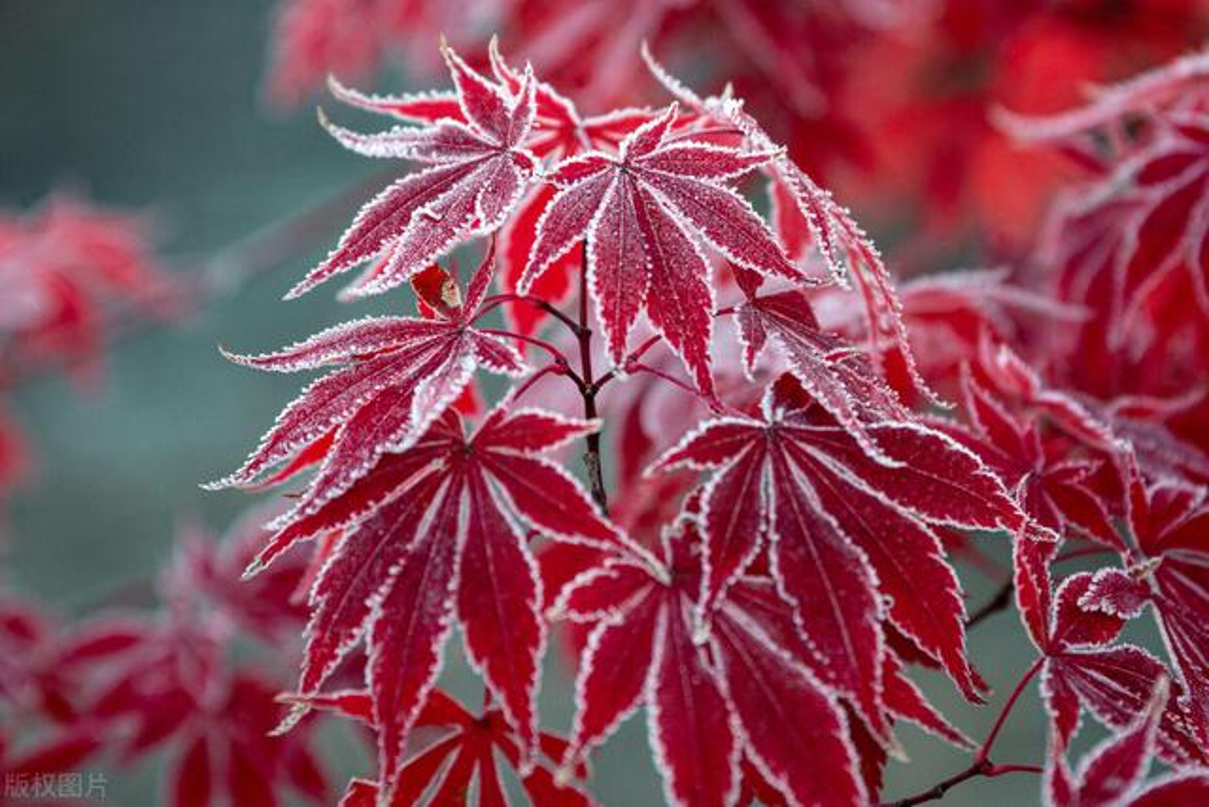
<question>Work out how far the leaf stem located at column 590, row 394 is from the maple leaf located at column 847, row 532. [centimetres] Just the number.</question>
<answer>4.9</answer>
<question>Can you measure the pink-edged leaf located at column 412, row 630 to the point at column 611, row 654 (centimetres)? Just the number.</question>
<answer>3.1</answer>
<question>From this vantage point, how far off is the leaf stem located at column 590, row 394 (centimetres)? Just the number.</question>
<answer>28.0</answer>
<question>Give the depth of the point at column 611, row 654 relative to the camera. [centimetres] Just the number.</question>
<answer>26.1</answer>
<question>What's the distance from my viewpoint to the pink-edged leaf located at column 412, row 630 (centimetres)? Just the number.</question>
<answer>25.6</answer>
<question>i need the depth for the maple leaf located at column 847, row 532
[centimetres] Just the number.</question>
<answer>26.1</answer>
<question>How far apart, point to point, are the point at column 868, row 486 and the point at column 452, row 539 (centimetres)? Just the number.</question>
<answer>6.5</answer>
